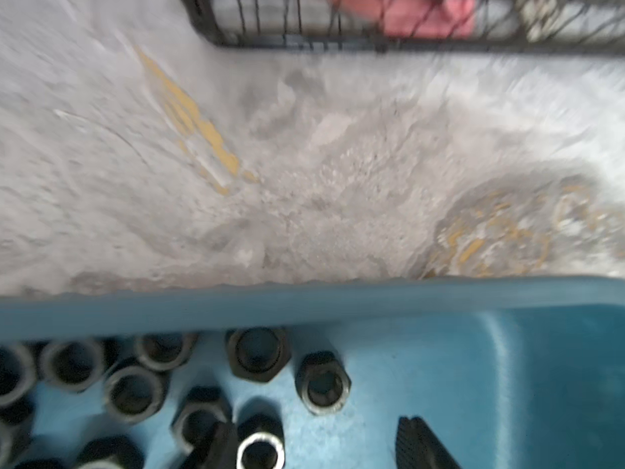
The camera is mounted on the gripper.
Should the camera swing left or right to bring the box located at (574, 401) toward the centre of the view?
Right

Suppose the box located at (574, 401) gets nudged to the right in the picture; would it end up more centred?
No

